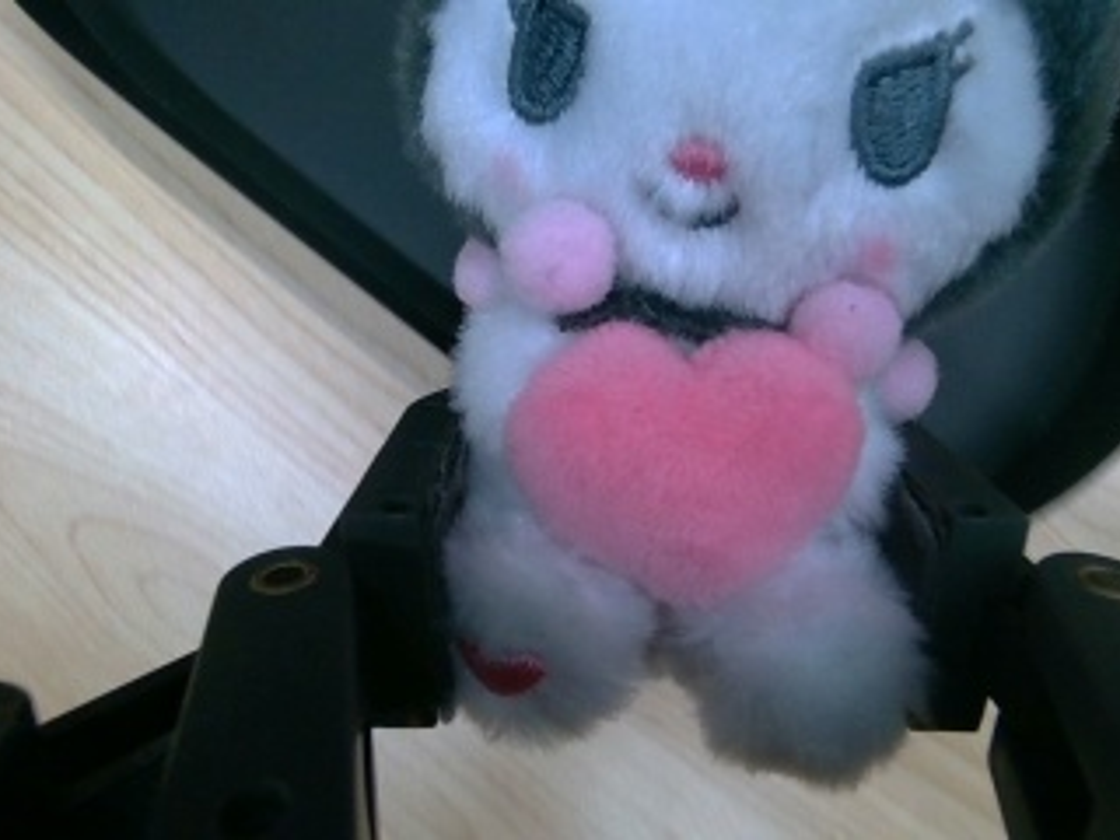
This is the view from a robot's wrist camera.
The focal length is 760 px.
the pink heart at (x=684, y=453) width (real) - 2.6 centimeters
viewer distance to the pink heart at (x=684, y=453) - 5.9 centimeters
